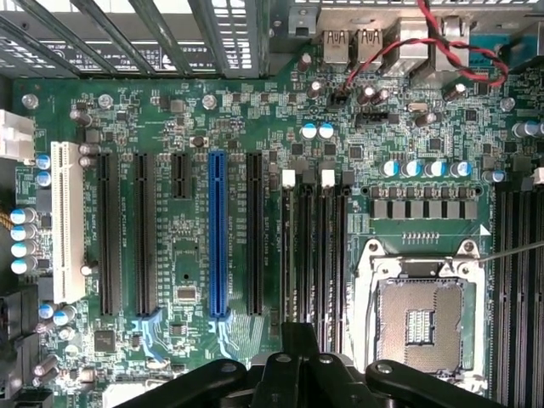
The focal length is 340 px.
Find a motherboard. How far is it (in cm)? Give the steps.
Pixel: (205, 212)
Edges: (28, 233), (494, 217)
Size in pixels = √((494 - 28)² + (233 - 217)²) = 466 px
Actual size ≈ 26.8 cm
Depth = focal length · actual size / size in pixels = 340 · 26.8 / 466 = 19.6 cm
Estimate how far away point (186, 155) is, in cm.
18.2
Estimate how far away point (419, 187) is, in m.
0.193
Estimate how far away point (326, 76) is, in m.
0.189
